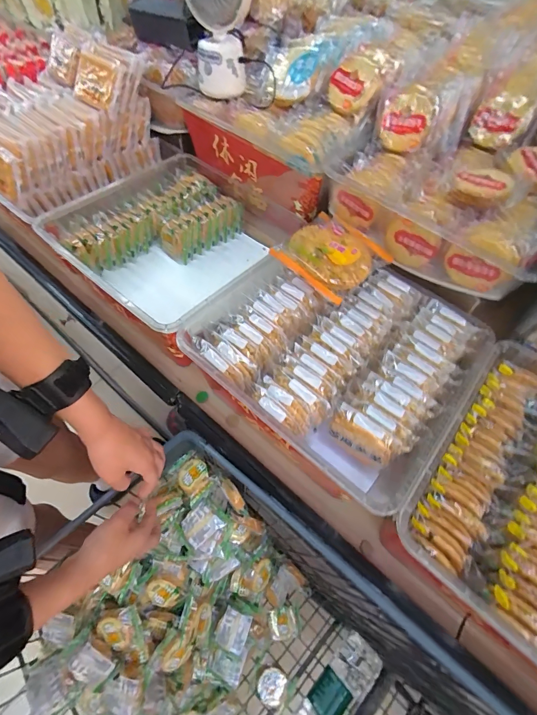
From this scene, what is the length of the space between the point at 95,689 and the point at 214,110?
85.7cm

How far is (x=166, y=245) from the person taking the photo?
21.84 inches

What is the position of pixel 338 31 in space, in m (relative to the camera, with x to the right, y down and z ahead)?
(0.108, -0.500, 0.501)

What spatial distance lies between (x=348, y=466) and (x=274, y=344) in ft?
0.555

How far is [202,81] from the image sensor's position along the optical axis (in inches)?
20.10

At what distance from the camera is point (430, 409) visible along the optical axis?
0.361m

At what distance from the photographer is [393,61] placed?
0.458 metres

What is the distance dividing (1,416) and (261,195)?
0.477 meters

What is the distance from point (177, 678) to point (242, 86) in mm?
891

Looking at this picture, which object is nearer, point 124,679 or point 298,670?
point 124,679

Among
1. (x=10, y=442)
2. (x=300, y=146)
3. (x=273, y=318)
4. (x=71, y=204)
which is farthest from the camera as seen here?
(x=71, y=204)

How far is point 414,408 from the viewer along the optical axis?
0.361m

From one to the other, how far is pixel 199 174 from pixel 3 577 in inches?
24.18

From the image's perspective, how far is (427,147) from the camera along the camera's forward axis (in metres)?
0.461

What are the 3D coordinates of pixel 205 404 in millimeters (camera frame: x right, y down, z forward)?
(-97, 72, 496)

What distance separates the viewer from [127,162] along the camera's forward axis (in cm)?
59.8

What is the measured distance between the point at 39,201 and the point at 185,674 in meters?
0.752

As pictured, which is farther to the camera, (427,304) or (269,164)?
(269,164)

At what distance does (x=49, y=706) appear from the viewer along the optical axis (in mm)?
407

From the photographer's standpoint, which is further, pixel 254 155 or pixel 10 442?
pixel 254 155

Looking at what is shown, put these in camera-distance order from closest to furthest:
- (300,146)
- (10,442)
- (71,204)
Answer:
(10,442) < (300,146) < (71,204)

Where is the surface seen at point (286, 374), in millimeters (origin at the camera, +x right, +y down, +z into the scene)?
(21, 20, 378)

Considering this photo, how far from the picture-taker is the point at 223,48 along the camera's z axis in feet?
1.550
